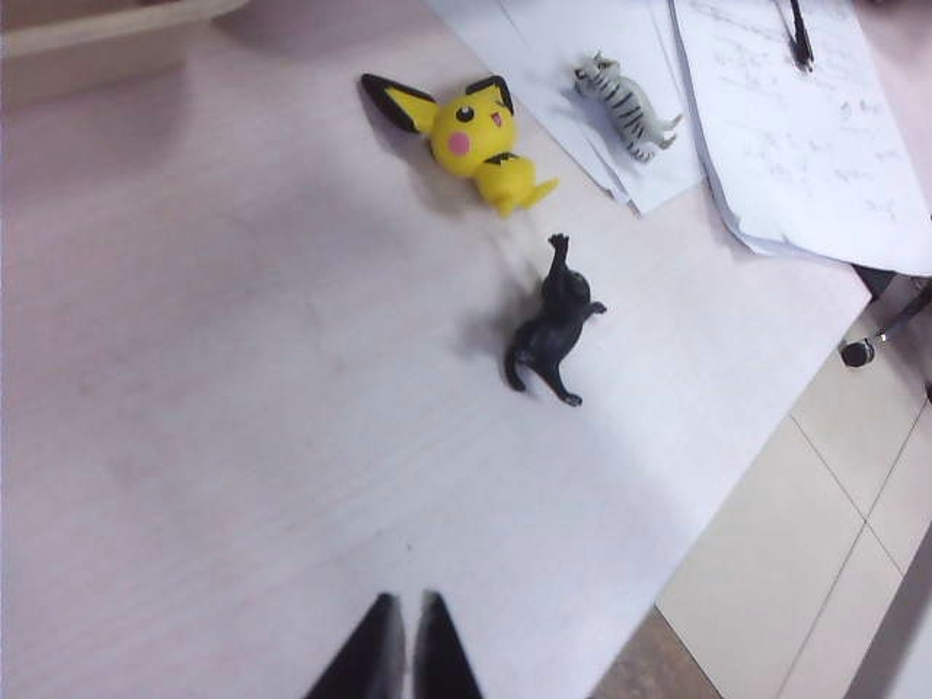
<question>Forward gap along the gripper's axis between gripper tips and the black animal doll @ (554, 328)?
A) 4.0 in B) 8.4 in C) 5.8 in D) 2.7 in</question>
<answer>C</answer>
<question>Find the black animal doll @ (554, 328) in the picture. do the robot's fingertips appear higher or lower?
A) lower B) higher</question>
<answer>A</answer>
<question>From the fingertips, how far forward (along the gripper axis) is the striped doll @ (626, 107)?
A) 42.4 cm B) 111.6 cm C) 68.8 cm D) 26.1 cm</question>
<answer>D</answer>
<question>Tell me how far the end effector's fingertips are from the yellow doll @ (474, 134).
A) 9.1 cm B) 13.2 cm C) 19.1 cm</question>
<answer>C</answer>
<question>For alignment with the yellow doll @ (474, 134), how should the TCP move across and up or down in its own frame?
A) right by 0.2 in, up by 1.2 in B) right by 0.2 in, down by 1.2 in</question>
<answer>A</answer>
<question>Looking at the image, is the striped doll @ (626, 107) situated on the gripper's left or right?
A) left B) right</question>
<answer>B</answer>
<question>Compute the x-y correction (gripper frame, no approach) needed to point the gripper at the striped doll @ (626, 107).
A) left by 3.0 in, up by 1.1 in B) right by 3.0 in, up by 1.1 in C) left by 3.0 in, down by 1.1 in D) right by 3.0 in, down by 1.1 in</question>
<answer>B</answer>
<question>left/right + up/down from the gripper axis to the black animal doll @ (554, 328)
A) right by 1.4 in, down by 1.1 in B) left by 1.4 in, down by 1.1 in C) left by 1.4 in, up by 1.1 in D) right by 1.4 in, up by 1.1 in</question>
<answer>A</answer>
